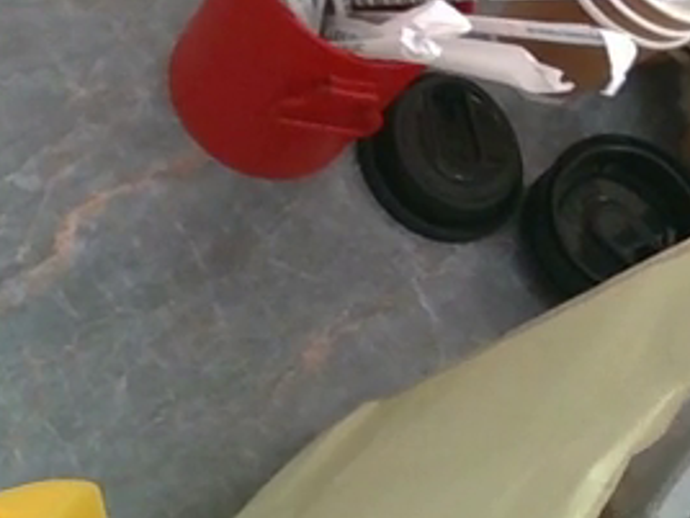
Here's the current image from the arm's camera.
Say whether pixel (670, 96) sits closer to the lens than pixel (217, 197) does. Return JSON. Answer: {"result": false}
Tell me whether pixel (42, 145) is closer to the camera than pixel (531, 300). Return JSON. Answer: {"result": true}
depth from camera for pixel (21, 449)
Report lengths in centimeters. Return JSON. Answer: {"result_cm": 39.0}
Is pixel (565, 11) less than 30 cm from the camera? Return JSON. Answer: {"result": false}
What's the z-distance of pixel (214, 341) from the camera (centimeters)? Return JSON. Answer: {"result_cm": 43.1}
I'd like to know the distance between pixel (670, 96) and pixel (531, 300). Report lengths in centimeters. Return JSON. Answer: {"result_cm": 17.8}
